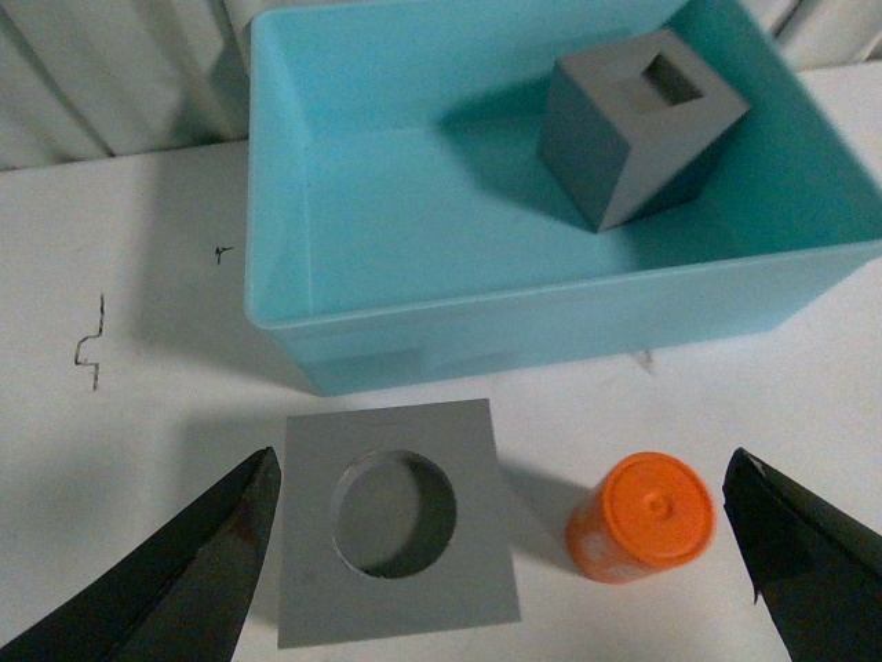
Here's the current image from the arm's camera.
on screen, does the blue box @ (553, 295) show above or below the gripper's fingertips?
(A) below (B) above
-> B
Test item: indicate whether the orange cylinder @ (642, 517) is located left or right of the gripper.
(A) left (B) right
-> B
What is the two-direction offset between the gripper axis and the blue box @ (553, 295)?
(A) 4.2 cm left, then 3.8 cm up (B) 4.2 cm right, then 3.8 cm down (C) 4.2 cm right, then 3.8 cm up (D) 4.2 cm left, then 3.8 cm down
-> B
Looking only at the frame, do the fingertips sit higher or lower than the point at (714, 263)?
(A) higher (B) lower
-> B
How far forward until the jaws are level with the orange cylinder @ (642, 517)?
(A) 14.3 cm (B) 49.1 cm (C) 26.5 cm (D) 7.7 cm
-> D
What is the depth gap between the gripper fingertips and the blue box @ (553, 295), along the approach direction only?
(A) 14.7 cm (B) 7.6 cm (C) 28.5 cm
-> A
